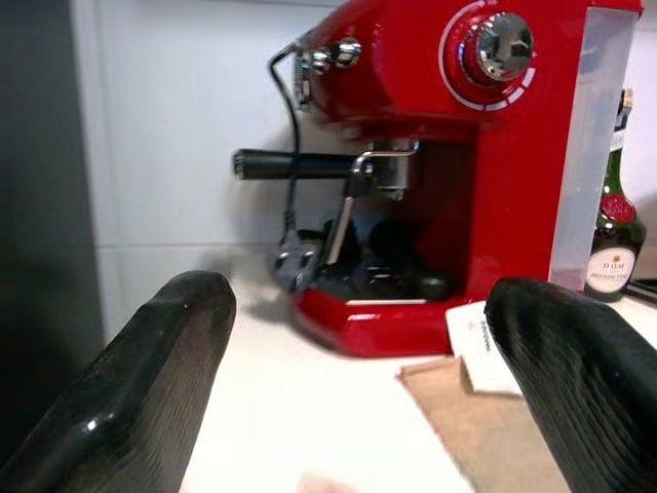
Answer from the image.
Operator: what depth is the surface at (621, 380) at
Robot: 60 mm
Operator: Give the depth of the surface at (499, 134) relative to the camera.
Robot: 313 mm
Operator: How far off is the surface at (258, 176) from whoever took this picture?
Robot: 389 mm
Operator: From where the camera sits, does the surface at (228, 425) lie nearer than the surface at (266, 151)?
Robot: yes
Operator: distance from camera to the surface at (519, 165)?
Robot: 319 mm
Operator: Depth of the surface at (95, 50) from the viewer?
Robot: 477 mm
